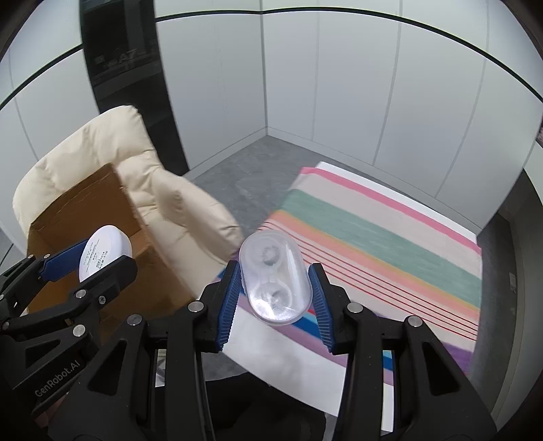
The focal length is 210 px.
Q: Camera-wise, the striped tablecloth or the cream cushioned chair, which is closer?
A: The striped tablecloth
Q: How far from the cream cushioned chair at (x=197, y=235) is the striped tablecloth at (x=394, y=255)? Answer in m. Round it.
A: 0.44 m
